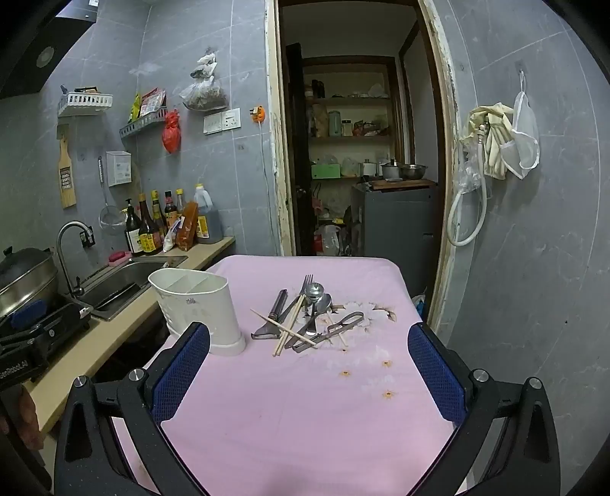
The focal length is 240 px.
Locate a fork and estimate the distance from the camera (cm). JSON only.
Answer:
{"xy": [307, 282], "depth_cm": 57.6}

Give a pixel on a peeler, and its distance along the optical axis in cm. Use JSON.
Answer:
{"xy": [273, 312], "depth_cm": 46.2}

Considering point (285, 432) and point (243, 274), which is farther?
point (243, 274)

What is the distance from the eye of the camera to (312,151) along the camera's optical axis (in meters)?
2.06

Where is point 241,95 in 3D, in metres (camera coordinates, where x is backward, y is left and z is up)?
(-0.757, 0.261, 0.655)

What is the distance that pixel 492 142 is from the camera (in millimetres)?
506

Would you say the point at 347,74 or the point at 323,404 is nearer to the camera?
the point at 323,404

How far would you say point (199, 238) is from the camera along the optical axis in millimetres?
919

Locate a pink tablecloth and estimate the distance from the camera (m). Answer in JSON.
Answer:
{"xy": [305, 400], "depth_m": 0.273}

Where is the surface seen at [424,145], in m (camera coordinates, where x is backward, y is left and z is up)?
(-1.389, -0.846, 0.807)

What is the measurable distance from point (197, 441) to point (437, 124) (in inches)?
48.72

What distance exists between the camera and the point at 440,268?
3.143 ft

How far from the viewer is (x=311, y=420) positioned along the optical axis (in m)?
0.24

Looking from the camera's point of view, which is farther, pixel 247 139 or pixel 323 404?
pixel 247 139

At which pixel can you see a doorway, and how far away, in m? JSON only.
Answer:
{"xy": [354, 152], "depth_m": 2.016}

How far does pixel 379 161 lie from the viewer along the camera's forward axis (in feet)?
6.36

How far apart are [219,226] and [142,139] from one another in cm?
67.1

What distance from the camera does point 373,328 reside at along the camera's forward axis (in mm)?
400

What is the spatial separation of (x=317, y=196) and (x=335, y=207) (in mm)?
190

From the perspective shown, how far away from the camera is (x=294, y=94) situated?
142.4 centimetres

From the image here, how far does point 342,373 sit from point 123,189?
117.8 centimetres
